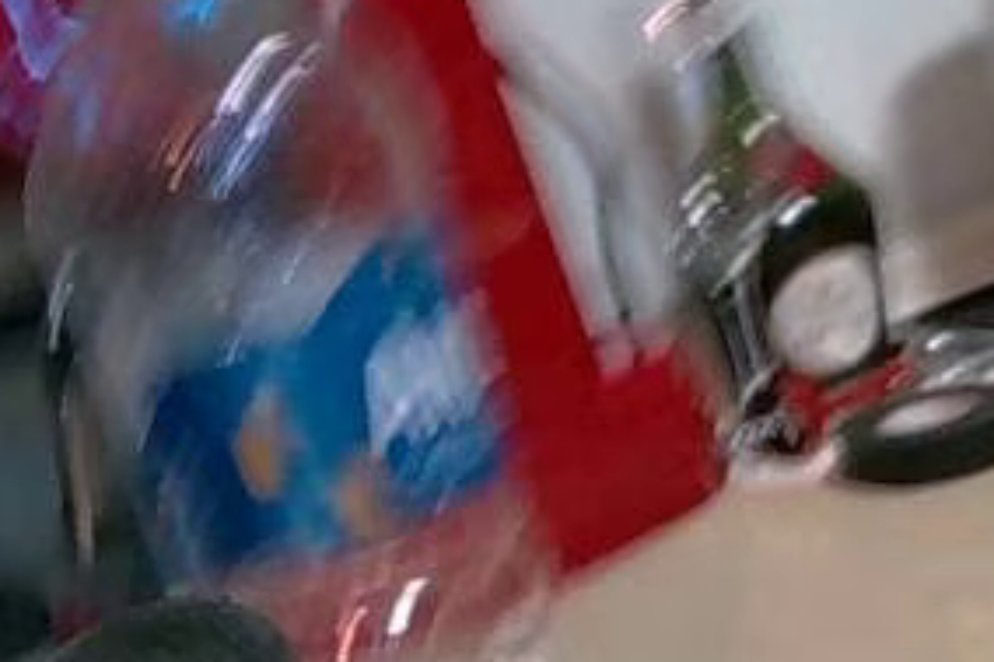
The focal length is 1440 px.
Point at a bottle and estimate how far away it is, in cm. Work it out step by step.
Position in the image: (281, 345)
Edge pixels: (160, 554), (503, 431)
Apparent size = sqrt((503 - 160)**2 + (554 - 431)**2) = 364 px
Real size ~ 5.9 cm
Depth = focal length * real size / apparent size = 1440 * 5.9 / 364 = 23.3 cm
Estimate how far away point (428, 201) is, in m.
0.240
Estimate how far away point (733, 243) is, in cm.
62.6
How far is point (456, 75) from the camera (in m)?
0.498
